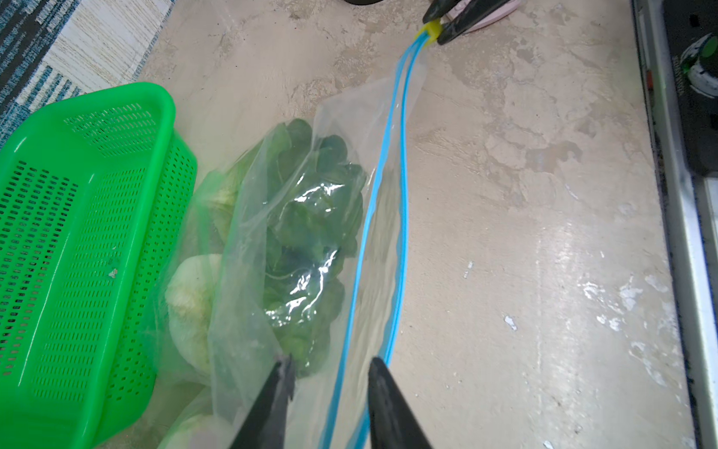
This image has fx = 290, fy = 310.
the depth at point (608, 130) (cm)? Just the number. 29.5
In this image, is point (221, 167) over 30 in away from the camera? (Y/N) N
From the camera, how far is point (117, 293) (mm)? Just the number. 219
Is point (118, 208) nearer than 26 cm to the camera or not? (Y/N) N
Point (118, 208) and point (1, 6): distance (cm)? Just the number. 28.6
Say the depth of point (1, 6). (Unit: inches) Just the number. 12.4
